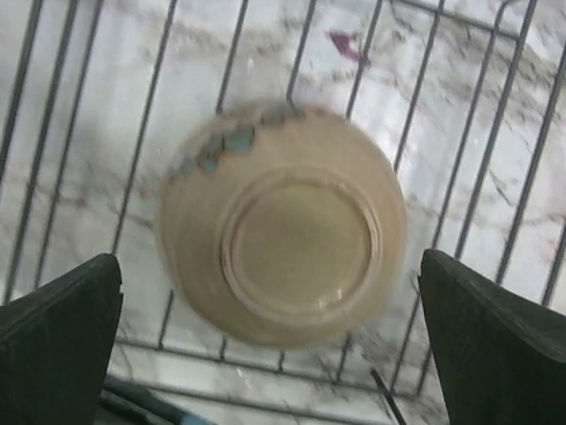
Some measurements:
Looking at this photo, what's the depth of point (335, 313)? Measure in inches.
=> Estimated at 5.8 inches.
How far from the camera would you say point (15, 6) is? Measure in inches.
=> About 9.6 inches.
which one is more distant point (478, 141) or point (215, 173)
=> Point (478, 141), I'd say.
